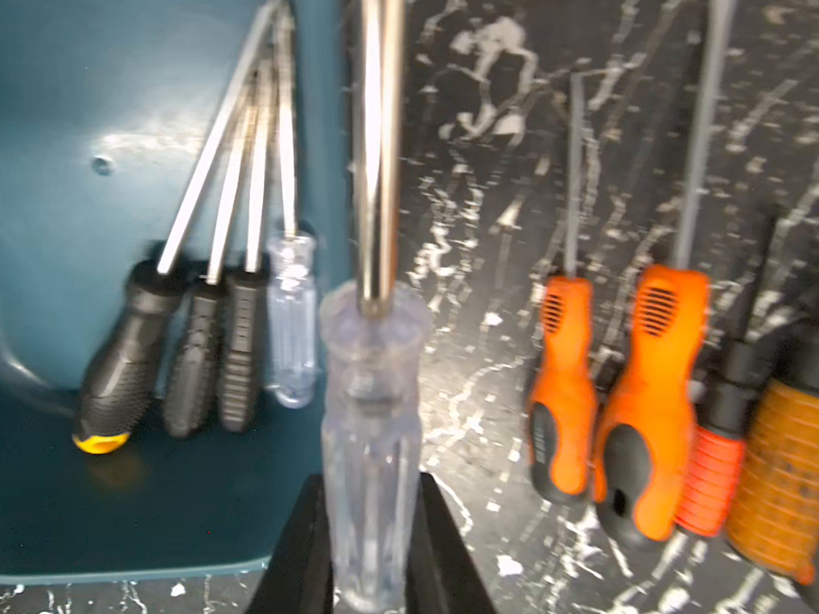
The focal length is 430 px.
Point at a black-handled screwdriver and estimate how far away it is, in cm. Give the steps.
Position in the image: (192, 369)
Opposite edges: (181, 438), (252, 96)
Apparent size = √((252 − 181)² + (438 − 96)²) = 349 px
Real size ≈ 13.3 cm
Distance = focal length × real size / apparent size = 430 × 13.3 / 349 = 16.4 cm
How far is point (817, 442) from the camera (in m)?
0.149
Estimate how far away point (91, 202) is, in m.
0.161
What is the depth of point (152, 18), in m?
0.139
